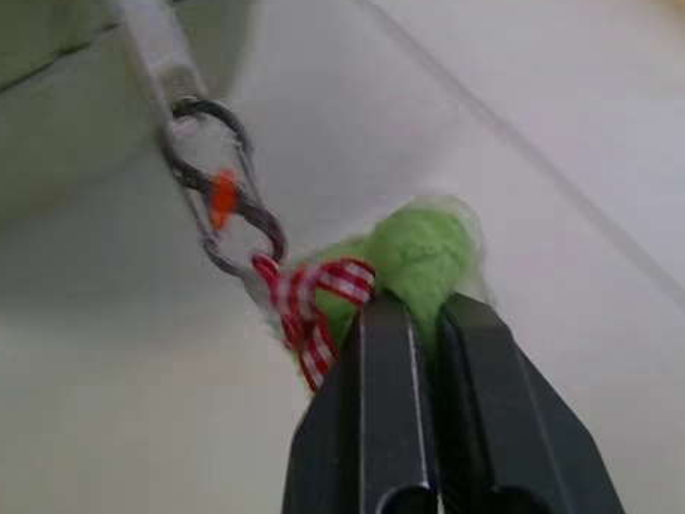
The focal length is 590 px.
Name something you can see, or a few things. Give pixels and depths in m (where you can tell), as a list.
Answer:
- metal clip [222,191]
- green plush keychain [417,254]: 0.093 m

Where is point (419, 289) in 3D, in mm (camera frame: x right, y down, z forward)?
(12, 5, 88)

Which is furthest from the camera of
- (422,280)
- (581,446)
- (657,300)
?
(657,300)

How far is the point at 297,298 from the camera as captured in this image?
93 millimetres

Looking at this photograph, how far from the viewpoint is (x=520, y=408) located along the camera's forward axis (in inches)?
2.54

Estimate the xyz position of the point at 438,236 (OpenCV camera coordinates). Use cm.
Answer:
(1.6, -0.3, 9.6)

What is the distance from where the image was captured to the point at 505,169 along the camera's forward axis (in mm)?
241

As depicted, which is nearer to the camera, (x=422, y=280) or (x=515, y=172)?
(x=422, y=280)

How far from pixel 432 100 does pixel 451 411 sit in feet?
0.639

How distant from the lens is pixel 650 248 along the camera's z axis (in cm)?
24.4

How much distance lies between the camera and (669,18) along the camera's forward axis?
0.304 meters

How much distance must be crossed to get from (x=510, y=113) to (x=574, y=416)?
8.25 inches

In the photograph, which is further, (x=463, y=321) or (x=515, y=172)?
(x=515, y=172)

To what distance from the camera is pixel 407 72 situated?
24.6 centimetres

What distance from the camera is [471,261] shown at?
10.0cm

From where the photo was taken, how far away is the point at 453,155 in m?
0.235

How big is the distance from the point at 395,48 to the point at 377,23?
0.046 ft
